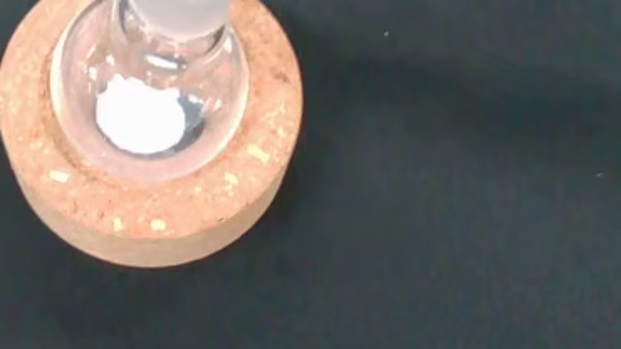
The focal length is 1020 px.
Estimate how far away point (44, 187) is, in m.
0.25
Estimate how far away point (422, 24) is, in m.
0.31
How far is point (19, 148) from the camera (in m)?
0.26
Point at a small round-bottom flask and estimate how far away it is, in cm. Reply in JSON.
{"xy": [151, 78], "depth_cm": 24.6}
